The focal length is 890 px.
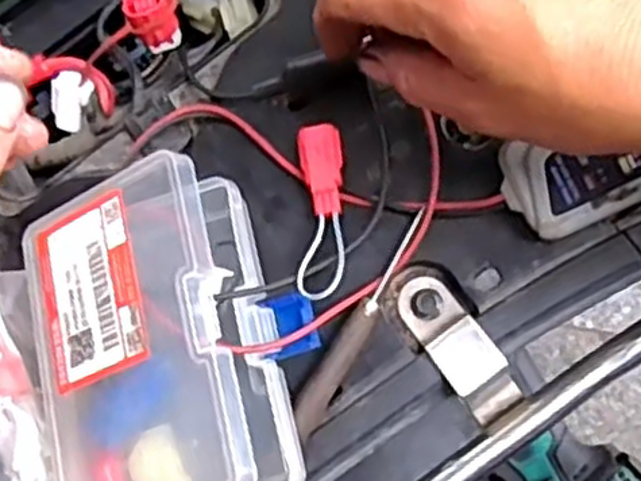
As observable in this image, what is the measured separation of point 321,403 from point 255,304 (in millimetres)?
49

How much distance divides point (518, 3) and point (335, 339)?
0.166 metres

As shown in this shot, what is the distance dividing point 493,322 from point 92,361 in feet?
0.534

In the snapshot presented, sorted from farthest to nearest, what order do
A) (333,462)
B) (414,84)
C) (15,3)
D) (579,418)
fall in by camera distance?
(579,418) > (15,3) > (333,462) > (414,84)

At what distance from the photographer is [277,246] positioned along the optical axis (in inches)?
15.44

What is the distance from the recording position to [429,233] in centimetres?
38.2

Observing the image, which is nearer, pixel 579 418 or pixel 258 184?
pixel 258 184

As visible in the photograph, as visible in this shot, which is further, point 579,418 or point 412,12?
point 579,418

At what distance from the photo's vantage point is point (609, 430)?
0.667 meters

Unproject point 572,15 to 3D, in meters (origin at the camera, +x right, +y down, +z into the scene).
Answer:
(0.074, -0.066, 0.262)

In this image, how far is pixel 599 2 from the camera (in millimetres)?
262

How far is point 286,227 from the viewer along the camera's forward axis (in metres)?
0.393

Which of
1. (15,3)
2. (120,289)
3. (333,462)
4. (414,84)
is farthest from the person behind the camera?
(15,3)

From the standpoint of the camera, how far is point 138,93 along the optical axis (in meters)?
0.429

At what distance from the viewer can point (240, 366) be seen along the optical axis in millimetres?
350

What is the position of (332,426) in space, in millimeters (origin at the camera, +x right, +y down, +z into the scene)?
(5, 78, 376)

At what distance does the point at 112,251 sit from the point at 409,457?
374 millimetres

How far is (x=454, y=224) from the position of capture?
0.381 metres

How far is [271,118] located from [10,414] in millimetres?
167

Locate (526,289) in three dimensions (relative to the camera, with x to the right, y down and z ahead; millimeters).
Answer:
(86, 21, 371)

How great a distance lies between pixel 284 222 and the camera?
0.394 metres

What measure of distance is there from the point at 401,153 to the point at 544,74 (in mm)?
129
